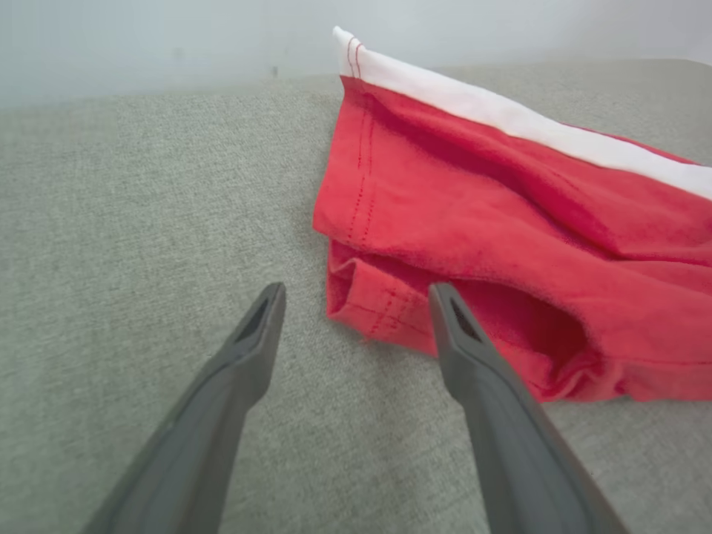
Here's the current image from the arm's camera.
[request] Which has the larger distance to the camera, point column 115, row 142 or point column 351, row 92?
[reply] Point column 351, row 92
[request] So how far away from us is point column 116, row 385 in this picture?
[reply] 10 cm
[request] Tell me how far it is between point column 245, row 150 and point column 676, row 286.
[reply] 18 cm
